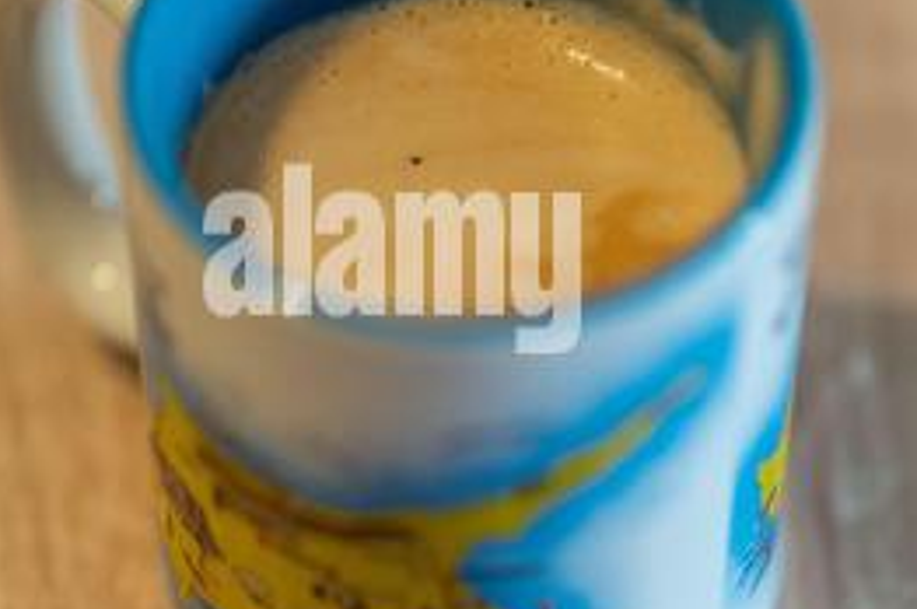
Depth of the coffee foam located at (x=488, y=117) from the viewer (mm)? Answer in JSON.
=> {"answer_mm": 490}
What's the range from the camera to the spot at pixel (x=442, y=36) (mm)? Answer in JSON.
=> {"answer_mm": 499}
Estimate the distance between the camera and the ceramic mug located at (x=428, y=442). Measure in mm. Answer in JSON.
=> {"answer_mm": 433}
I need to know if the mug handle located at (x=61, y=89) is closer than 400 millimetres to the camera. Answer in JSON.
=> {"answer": false}
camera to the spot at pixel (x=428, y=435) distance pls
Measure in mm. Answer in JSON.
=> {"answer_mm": 433}
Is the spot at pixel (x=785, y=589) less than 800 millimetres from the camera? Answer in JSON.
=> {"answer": true}
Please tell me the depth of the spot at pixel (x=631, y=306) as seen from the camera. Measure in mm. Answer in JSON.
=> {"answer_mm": 426}
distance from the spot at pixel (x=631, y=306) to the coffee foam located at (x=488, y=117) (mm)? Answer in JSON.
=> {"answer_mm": 69}
